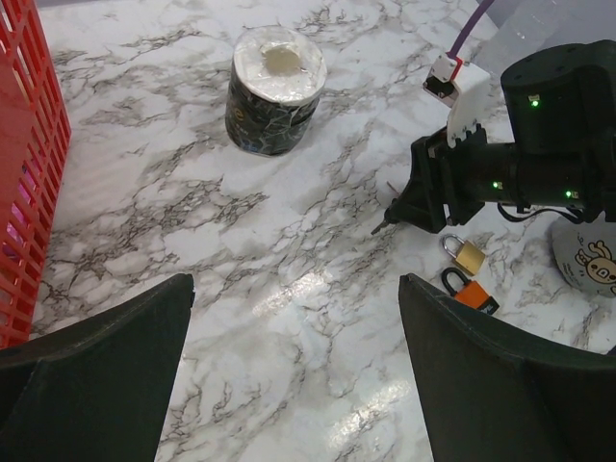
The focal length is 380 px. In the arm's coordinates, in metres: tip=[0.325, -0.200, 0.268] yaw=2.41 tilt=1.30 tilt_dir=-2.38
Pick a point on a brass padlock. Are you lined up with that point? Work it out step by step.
Brass padlock: at (467, 257)
Spot straight below the gripper: (236, 354)
Gap right in the image ≈ 0.274 m
Gap up in the image ≈ 0.123 m
Image right, in the arm's axes = (cos(yaw), sin(yaw)) = (cos(2.41), sin(2.41)) = (-0.744, 0.668)
Image up, in the arm's axes = (-sin(yaw), cos(yaw)) = (-0.668, -0.744)
Move = gap right * image right + gap up * image up = 0.274 * (-0.744, 0.668) + 0.123 * (-0.668, -0.744) = (-0.286, 0.092) m
New position = tip + move = (0.325, -0.200) + (-0.286, 0.092) = (0.039, -0.108) m
Length of the move = sqrt((-0.286)^2 + 0.092^2) = 0.300 m
Lined up (within 0.02 m)? 0.300 >= 0.02, so no
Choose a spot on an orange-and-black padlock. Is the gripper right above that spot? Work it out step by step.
Orange-and-black padlock: at (472, 294)
Spot straight below the gripper: (236, 354)
Gap right in the image ≈ 0.266 m
Gap up in the image ≈ 0.073 m
Image right, in the arm's axes = (cos(yaw), sin(yaw)) = (cos(2.41), sin(2.41)) = (-0.744, 0.668)
Image up, in the arm's axes = (-sin(yaw), cos(yaw)) = (-0.668, -0.744)
Move = gap right * image right + gap up * image up = 0.266 * (-0.744, 0.668) + 0.073 * (-0.668, -0.744) = (-0.247, 0.123) m
New position = tip + move = (0.325, -0.200) + (-0.247, 0.123) = (0.078, -0.077) m
Length of the move = sqrt((-0.247)^2 + 0.123^2) = 0.276 m
Lined up (within 0.02 m)? 0.276 >= 0.02, so no
